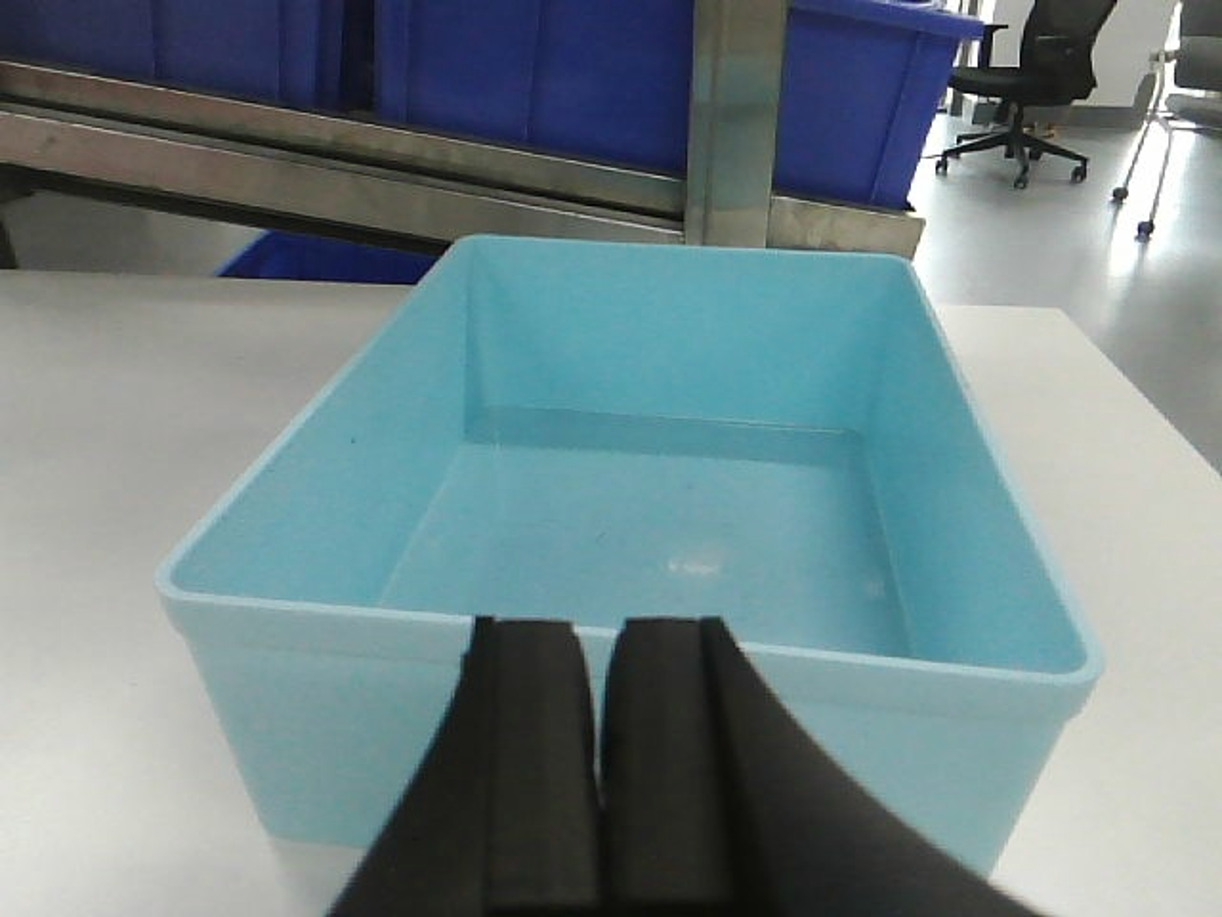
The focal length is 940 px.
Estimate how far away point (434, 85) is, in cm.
73.1
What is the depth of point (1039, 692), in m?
0.229
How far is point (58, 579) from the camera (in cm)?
41.6
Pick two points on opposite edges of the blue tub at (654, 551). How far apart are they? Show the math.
True size ~ 23.8 cm
Endpoints: (195, 532), (1052, 568)
Apparent size = sqrt((1052 - 195)**2 + (568 - 532)**2) = 858 px
